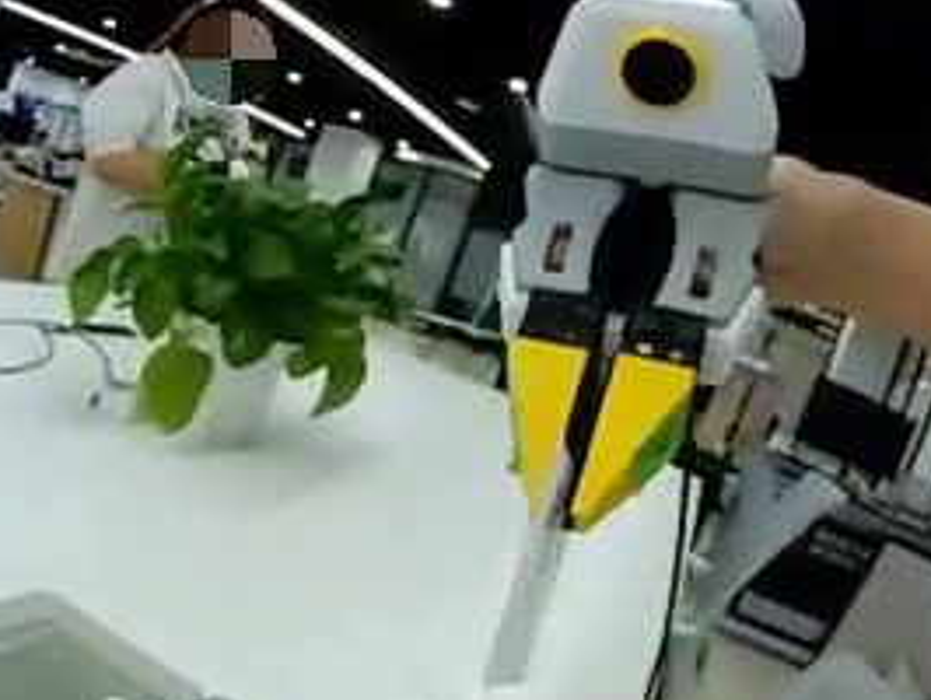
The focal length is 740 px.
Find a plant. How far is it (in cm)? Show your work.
Pixel: (250, 267)
Edge pixels: (148, 419), (317, 204)
Apparent size = √((317 − 148)² + (419 − 204)²) = 273 px
Actual size ≈ 26.6 cm
Depth = focal length × actual size / apparent size = 740 × 26.6 / 273 = 72.1 cm
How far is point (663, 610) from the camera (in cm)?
76.5
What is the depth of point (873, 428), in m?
3.17
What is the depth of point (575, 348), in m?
0.19
